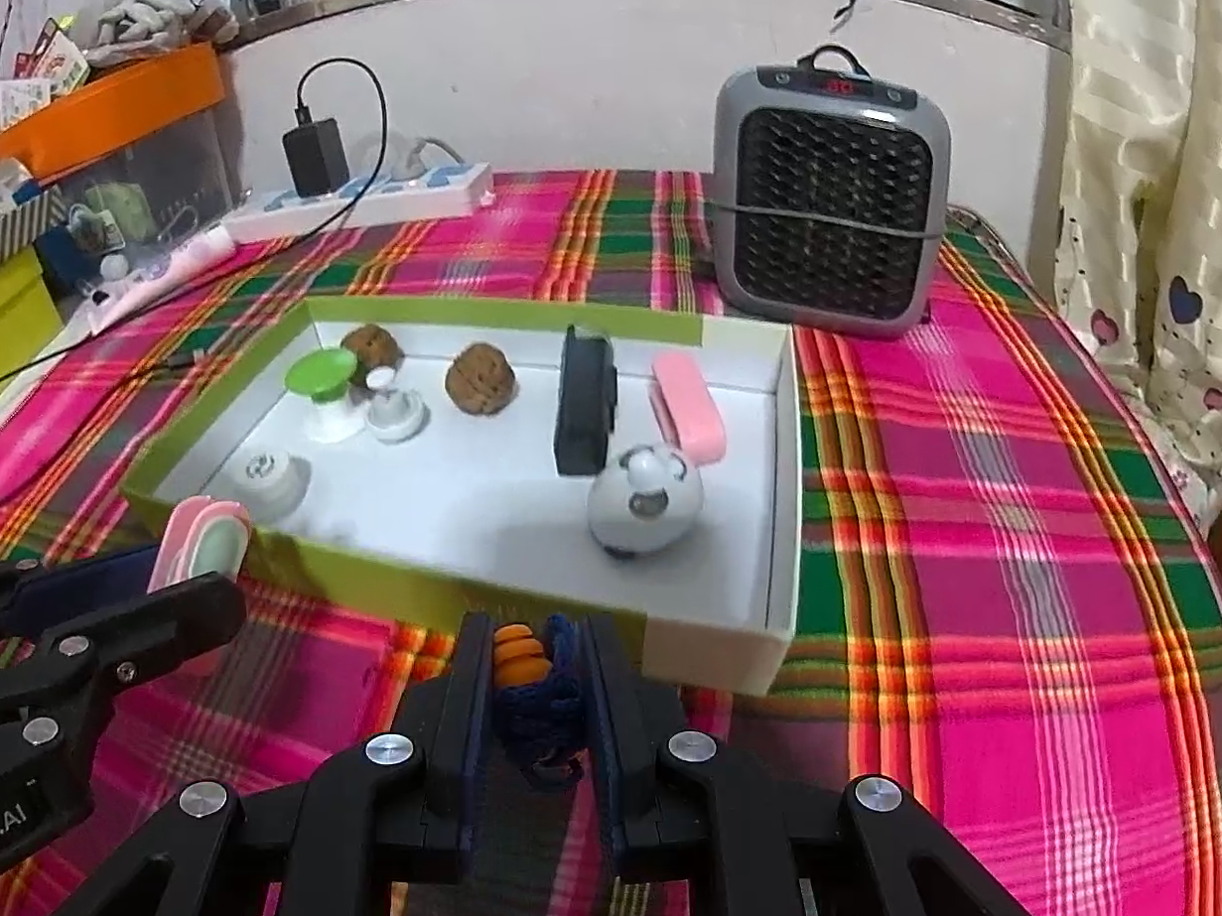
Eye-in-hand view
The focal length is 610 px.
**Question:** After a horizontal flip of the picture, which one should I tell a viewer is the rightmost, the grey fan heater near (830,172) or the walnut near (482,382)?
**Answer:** the walnut

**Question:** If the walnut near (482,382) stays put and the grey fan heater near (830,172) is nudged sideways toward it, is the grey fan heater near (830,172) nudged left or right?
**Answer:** left

